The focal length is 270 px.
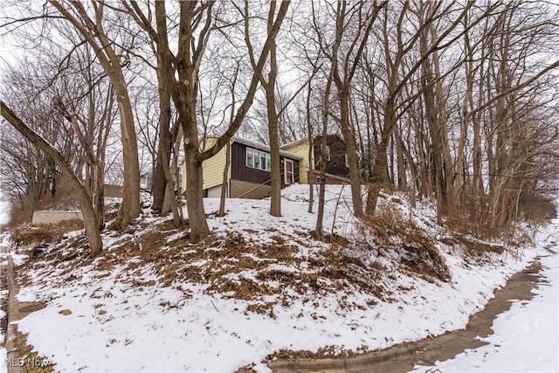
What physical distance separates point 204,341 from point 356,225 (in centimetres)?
487

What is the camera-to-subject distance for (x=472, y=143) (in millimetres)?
16141

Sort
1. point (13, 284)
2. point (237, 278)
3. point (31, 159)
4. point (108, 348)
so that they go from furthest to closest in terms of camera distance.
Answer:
point (31, 159) → point (13, 284) → point (237, 278) → point (108, 348)

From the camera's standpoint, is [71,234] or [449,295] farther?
[71,234]

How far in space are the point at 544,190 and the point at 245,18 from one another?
20.6 meters

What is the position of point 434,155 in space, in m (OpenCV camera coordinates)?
(7.82, -1.59, 13.52)

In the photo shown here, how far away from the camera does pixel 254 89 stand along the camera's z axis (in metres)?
6.03

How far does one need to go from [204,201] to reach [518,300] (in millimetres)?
9899

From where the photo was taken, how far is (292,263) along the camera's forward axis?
562 centimetres

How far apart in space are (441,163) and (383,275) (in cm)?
1127

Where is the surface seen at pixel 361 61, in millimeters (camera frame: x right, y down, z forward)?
(3839, -5872, 12602)

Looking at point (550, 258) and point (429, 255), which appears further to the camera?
point (550, 258)

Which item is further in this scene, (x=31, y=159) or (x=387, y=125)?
(x=31, y=159)

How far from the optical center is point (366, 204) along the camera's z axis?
8.27 m

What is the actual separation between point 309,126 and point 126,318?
24.1ft

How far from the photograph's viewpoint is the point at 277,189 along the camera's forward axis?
885cm

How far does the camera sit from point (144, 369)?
112 inches

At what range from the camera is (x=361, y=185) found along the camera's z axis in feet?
29.8

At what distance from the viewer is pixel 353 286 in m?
5.11

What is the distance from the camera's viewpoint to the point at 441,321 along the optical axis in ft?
15.3

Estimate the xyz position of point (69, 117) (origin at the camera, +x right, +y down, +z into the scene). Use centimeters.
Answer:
(-588, -193, 750)

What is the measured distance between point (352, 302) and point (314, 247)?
79.4 inches

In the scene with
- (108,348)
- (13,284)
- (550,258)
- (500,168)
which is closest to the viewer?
(108,348)
